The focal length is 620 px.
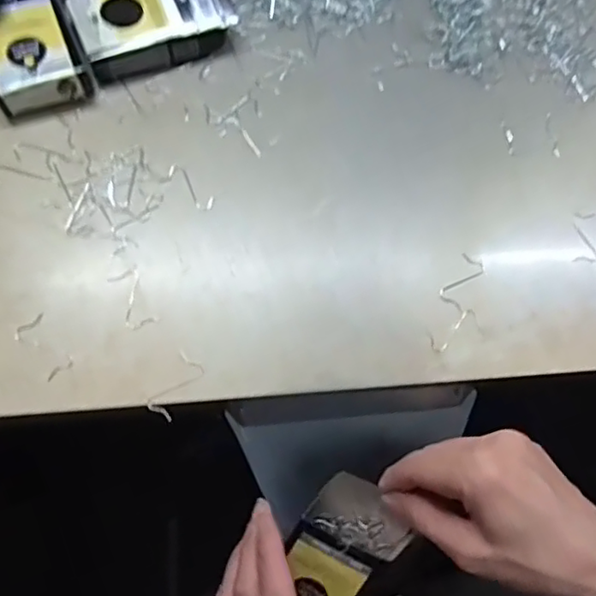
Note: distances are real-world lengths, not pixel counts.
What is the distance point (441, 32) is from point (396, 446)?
29.0 cm

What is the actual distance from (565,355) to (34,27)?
0.38 meters

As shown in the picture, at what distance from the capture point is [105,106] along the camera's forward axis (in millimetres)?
409

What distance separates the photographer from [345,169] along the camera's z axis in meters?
0.40

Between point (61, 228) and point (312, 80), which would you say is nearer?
point (61, 228)

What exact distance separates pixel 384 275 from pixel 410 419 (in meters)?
0.09

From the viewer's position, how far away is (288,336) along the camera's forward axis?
362mm

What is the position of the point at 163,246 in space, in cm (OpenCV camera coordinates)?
(-7.9, -3.0, 37.7)

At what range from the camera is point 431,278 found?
380mm

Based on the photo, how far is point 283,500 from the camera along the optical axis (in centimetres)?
36.0

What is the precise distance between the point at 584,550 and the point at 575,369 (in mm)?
118

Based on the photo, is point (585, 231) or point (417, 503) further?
point (585, 231)

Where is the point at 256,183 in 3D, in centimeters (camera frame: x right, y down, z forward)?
(-2.5, -7.1, 39.7)

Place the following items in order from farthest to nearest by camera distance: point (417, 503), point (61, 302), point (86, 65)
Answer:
point (86, 65) → point (61, 302) → point (417, 503)

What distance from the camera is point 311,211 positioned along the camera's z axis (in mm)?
392

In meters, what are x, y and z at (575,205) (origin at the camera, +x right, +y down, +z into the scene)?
(0.183, -0.060, 0.400)

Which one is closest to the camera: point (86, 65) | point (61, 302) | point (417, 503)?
point (417, 503)

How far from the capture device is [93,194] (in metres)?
0.39

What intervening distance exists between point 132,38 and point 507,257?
27.1cm

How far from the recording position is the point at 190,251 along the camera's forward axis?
0.38m

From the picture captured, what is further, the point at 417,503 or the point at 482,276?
the point at 482,276

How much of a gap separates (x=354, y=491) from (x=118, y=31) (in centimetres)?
31.6

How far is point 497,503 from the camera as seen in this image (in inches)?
10.81
